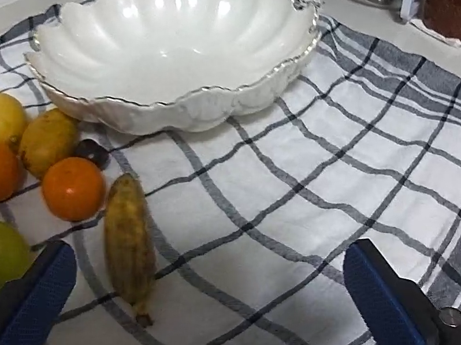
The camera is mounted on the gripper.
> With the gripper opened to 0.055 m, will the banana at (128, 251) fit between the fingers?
Yep
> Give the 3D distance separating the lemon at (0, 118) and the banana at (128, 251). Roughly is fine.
The real-world distance between the lemon at (0, 118) and the banana at (128, 251) is approximately 0.17 m.
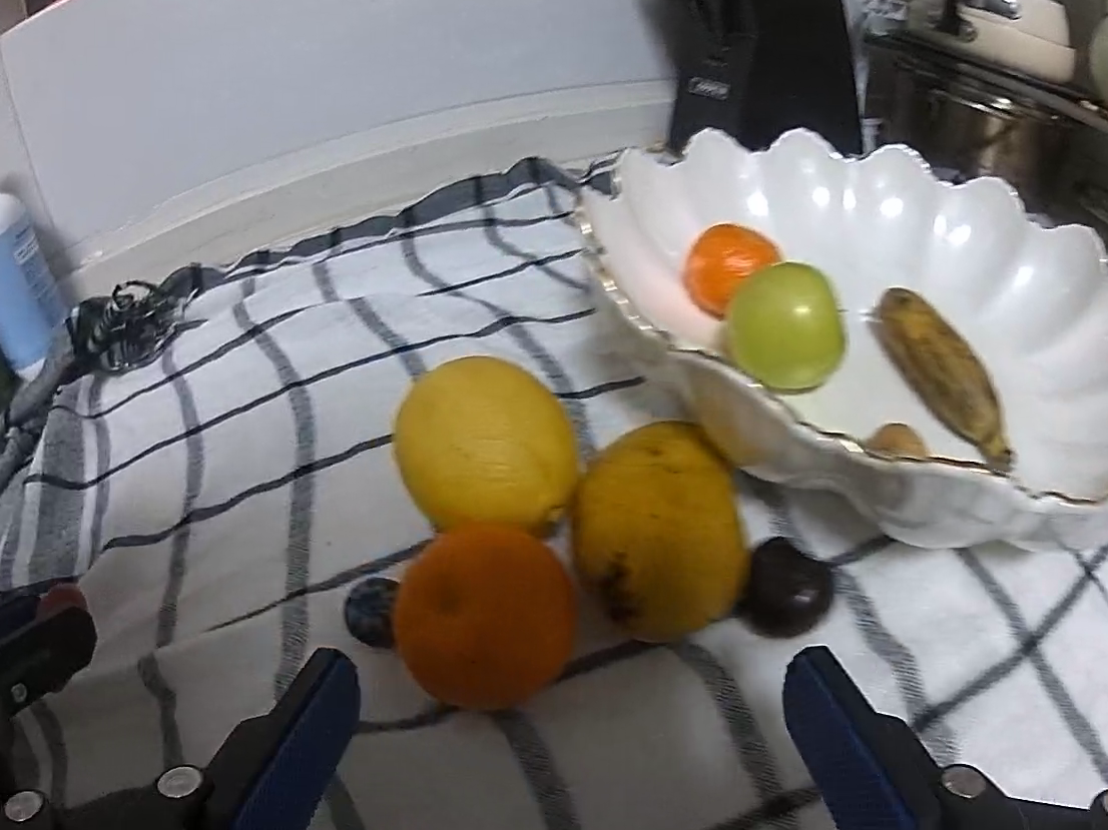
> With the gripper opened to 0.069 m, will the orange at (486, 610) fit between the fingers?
Yep
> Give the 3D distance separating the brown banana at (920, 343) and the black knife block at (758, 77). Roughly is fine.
The real-world distance between the brown banana at (920, 343) and the black knife block at (758, 77) is approximately 0.29 m.
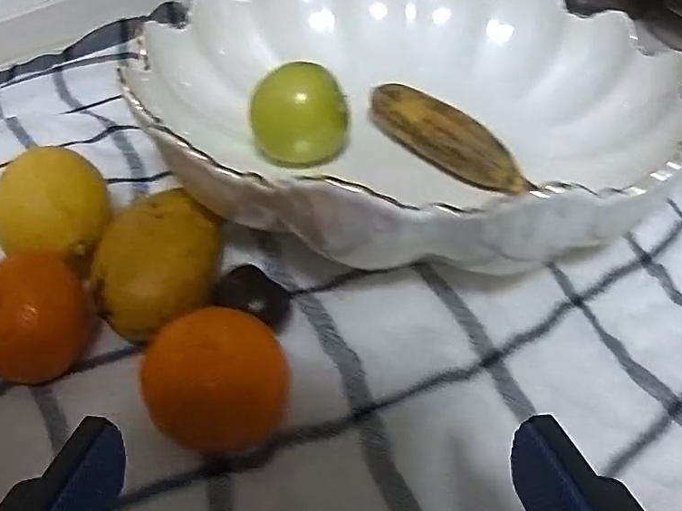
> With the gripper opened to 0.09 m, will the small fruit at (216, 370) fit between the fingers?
Yep
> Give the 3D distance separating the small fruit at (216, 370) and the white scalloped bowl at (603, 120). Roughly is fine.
The real-world distance between the small fruit at (216, 370) and the white scalloped bowl at (603, 120) is approximately 0.25 m.
